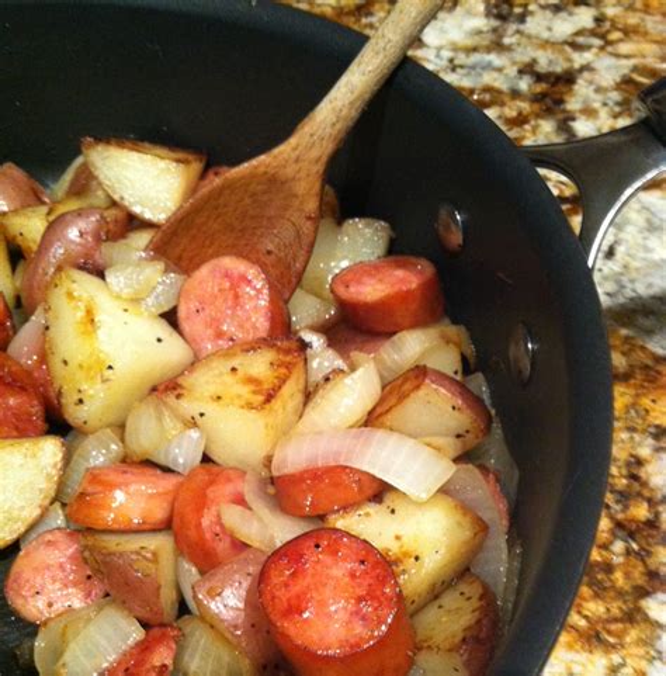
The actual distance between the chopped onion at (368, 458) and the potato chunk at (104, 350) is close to 8.4 cm.
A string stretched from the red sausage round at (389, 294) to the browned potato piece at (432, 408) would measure 4.4 cm.
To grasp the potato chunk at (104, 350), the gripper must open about 3.5 cm.
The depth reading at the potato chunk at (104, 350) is 46.2 cm.
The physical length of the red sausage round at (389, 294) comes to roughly 3.1 cm.
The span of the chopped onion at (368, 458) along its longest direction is 4.5 cm.
